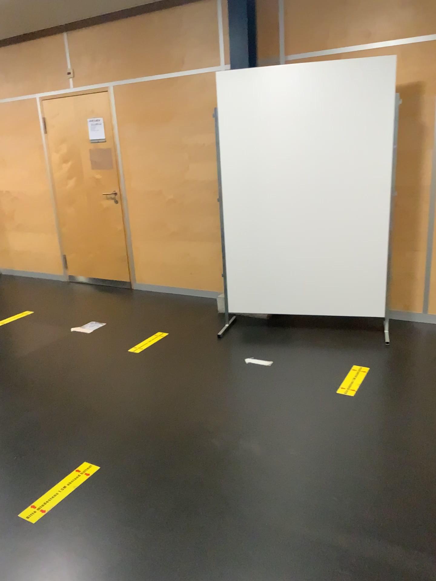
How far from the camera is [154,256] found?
4.99 metres

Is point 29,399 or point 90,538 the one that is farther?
point 29,399

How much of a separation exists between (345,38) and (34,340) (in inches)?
132

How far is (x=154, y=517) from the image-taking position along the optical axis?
6.45 feet

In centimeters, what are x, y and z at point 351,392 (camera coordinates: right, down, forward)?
(78, 63, 280)

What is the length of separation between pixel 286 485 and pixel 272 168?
2228mm

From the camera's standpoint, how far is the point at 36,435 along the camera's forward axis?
2586mm

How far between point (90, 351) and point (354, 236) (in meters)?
2.13

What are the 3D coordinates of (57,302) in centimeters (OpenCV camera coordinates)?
(-160, 18, 481)

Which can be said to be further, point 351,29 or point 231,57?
point 231,57

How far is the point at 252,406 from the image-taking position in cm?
277

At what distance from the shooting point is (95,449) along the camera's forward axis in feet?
7.97

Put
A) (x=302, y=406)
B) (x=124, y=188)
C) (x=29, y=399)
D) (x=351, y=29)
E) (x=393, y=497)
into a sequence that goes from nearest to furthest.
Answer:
1. (x=393, y=497)
2. (x=302, y=406)
3. (x=29, y=399)
4. (x=351, y=29)
5. (x=124, y=188)

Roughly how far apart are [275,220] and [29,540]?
2566mm

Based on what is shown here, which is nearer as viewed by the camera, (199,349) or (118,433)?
(118,433)

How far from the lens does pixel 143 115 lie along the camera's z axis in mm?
4648

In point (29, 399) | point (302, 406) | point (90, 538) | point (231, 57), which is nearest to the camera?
point (90, 538)

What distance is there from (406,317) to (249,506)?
239 cm

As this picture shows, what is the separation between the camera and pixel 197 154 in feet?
14.7

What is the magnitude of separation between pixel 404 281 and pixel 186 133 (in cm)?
232

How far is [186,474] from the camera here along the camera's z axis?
2.21 m

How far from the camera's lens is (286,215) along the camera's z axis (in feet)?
11.8

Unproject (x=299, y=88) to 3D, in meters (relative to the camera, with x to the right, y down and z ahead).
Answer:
(0.57, -1.34, 3.31)
